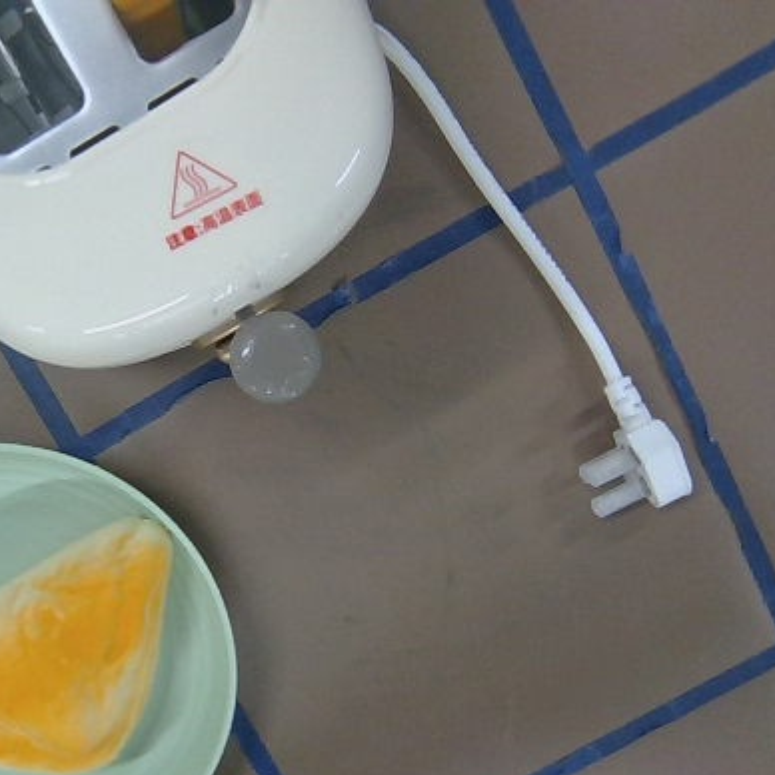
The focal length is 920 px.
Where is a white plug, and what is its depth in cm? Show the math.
Location: (650, 464)
Edge pixels: (584, 464), (670, 431)
Size in pixels = √((670 - 584)² + (464 - 431)²) = 92 px
True size ≈ 3.6 cm
Depth = focal length · true size / size in pixels = 920 · 3.6 / 92 = 36.0 cm
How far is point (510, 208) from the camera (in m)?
0.376
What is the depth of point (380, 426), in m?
0.394
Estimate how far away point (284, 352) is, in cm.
24.3
